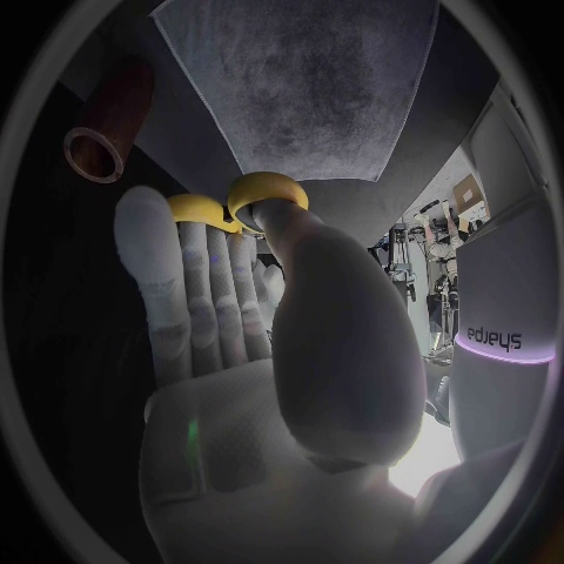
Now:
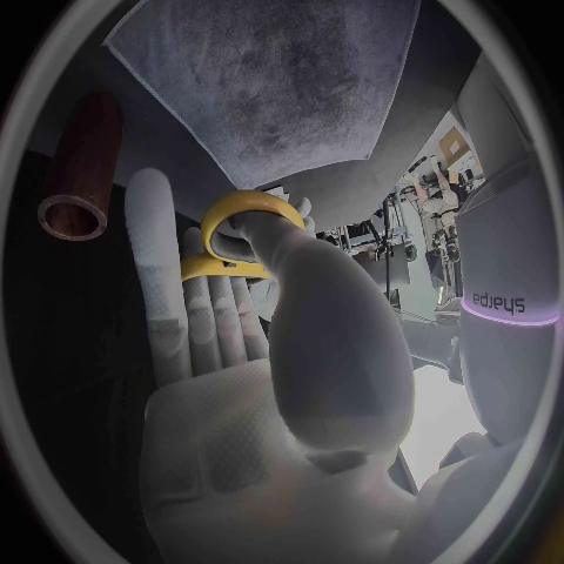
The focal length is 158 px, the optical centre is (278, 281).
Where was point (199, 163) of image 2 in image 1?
[215, 148]
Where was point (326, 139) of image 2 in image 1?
[336, 152]
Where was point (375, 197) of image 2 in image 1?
[381, 224]
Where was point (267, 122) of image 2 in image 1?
[283, 124]
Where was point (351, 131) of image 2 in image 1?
[362, 149]
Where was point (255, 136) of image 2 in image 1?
[270, 135]
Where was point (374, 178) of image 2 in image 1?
[381, 203]
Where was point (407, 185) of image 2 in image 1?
[416, 225]
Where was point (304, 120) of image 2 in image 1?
[318, 129]
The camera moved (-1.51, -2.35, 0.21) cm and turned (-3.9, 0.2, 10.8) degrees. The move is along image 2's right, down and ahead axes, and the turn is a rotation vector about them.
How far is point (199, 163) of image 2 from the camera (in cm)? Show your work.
Same point in image 1: (215, 148)
Lens distortion: too large to triangulate
Estimated depth ≈ 21.8 cm
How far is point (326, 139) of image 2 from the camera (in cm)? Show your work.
Same point in image 1: (336, 152)
Lens distortion: too large to triangulate
Estimated depth ≈ 22.4 cm
